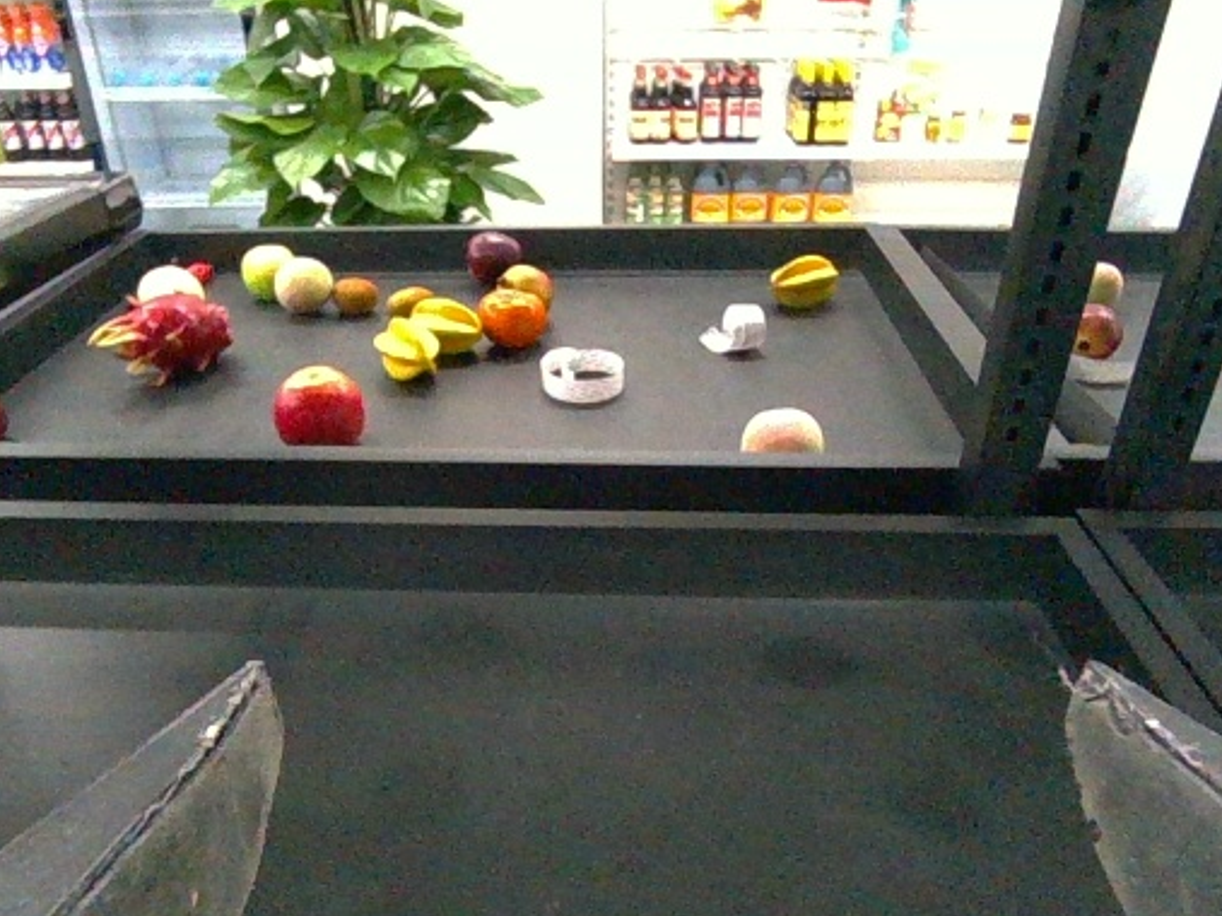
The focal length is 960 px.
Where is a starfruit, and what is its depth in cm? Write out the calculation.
Position in the image: (806, 283)
Edge pixels: (772, 282), (837, 282)
Size in pixels = 837 − 772 = 65 px
Real size ≈ 9.1 cm
Depth = focal length × real size / size in pixels = 960 × 9.1 / 65 = 134.4 cm
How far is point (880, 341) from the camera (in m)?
1.247
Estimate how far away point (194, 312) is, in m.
1.236
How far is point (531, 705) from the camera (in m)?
0.714
